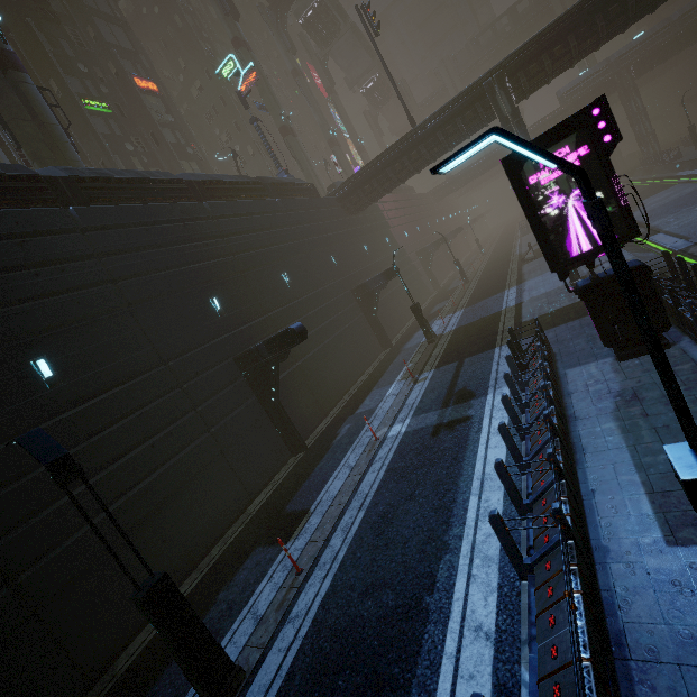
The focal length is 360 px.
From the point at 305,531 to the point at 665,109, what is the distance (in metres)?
104

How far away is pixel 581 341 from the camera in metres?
11.6

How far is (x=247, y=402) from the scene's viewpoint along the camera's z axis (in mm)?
14698

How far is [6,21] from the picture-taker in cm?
2386

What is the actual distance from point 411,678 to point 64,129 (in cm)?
2470

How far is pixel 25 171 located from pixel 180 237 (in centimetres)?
496

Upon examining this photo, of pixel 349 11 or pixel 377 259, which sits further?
pixel 349 11

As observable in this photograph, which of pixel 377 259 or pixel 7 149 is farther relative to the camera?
pixel 377 259

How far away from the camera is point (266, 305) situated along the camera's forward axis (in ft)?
58.7

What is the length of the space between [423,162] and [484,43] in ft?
185

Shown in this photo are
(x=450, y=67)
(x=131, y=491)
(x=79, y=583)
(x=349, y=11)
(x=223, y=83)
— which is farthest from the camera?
(x=349, y=11)

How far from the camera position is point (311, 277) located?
2199cm

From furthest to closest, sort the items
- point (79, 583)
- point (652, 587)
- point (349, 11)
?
point (349, 11), point (79, 583), point (652, 587)

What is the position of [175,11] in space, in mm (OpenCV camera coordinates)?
(-18441, -35962, 37732)

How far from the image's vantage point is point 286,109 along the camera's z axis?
53.1 metres

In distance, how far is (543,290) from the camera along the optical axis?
1906 centimetres

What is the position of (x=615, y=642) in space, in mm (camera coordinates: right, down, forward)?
(3151, 3464, 4306)

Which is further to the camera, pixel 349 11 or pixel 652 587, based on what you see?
pixel 349 11

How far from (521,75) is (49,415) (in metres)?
27.9

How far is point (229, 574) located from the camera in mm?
9792

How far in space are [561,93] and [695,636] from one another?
6073cm

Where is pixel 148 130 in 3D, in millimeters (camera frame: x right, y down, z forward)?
(-16682, -18213, 29633)

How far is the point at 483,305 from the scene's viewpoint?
22.8 m
